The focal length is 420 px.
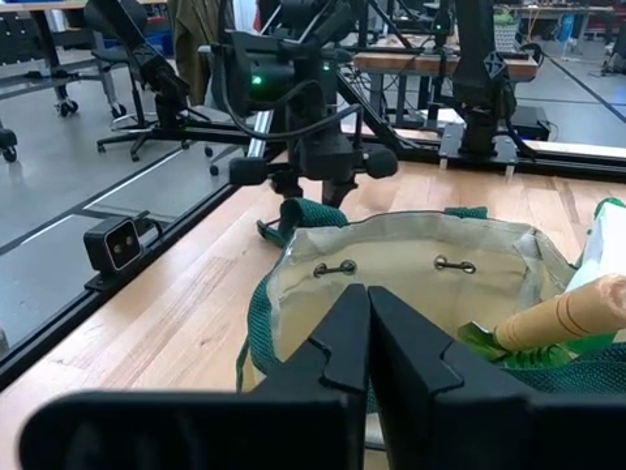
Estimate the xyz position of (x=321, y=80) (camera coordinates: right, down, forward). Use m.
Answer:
(0.009, -0.151, 0.413)

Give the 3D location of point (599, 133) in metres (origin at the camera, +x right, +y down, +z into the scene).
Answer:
(2.241, -0.791, 3.193)

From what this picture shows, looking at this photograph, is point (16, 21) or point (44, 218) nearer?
point (44, 218)

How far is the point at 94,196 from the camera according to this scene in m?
2.507

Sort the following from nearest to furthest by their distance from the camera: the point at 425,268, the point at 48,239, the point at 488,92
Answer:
1. the point at 425,268
2. the point at 488,92
3. the point at 48,239

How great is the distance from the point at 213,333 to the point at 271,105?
0.709ft

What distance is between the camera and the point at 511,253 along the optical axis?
22.5cm

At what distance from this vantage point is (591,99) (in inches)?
163.31

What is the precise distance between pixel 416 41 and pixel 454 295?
7.017 feet

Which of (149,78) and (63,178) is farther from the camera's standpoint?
(63,178)

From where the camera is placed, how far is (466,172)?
68.1 cm

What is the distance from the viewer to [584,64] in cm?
519.3

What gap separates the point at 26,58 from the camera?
343.1 cm

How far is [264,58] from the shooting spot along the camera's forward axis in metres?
0.386

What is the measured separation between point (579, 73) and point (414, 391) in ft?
20.266

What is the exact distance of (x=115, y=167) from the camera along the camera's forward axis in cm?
289.4

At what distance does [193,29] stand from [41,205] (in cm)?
131.2

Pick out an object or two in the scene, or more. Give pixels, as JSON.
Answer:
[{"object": "spray bottle", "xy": [605, 255]}]
